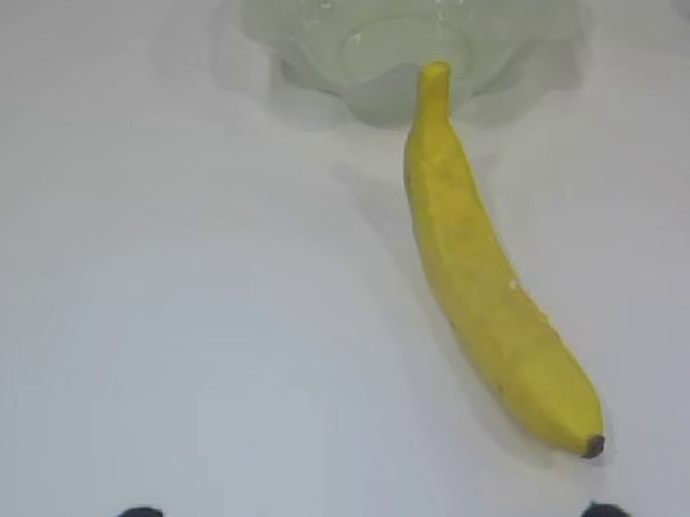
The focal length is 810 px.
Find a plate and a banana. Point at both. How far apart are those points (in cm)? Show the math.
Plate: at (322, 40), depth ≈ 56.2 cm
Banana: at (495, 289), depth ≈ 39.1 cm
Gap in the image plane ≈ 20.7 cm
Depth gap = 56.2 - 39.1 = 17.1 cm
Straight-line distance = √(gap in the image plane² + depth gap²) = √(20.7² + 17.1²) = 26.8 cm
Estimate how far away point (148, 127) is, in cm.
52.4
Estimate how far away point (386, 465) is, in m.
0.377
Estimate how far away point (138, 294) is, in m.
0.442
